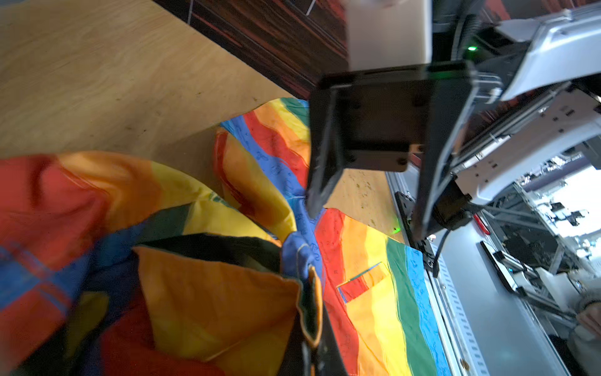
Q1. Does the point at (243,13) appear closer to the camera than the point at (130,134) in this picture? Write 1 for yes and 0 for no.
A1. 0

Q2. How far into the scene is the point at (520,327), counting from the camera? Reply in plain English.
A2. The depth is 0.559 metres.

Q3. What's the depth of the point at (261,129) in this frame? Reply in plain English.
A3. Close to 0.402 metres.

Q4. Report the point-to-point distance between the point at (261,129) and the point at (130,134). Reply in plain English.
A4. It's about 0.201 metres.

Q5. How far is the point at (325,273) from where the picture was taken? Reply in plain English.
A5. The camera is 0.294 metres from the point at (325,273).

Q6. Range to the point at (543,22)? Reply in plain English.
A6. Roughly 0.210 metres.

